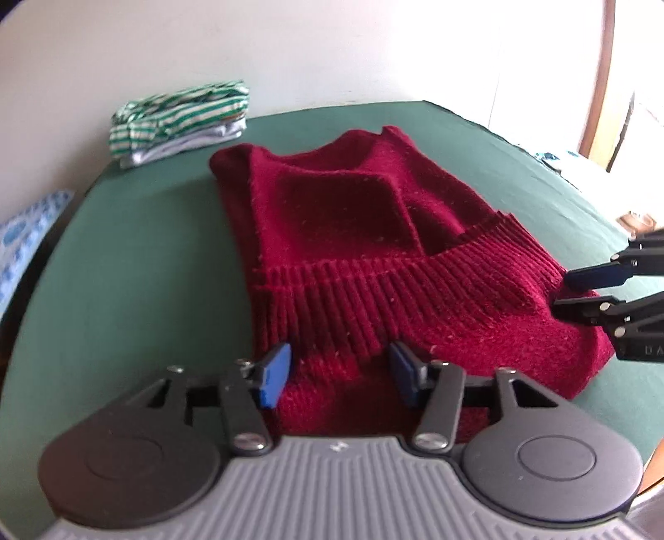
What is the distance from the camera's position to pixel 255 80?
526 mm

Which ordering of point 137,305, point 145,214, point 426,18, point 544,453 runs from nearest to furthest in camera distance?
1. point 544,453
2. point 137,305
3. point 145,214
4. point 426,18

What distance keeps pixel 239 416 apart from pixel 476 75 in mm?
898

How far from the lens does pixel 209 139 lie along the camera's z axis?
0.451m

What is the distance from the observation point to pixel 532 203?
33.8 centimetres

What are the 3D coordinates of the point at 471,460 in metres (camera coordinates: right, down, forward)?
(0.027, 0.038, 0.052)

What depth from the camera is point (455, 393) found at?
80 mm

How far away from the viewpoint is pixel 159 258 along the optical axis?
10.40 inches

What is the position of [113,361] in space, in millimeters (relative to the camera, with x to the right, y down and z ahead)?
(-173, 65, 183)

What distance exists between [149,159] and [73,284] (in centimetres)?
28.2

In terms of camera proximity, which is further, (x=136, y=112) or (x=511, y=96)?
(x=511, y=96)

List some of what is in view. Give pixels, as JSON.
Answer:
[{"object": "blue patterned cloth", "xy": [29, 233]}]

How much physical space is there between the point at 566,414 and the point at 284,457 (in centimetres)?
7.0

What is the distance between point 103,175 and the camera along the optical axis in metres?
0.417

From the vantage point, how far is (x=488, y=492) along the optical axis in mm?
43

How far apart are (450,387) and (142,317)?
23.4cm

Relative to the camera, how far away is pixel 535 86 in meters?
0.708

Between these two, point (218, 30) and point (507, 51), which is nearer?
point (218, 30)
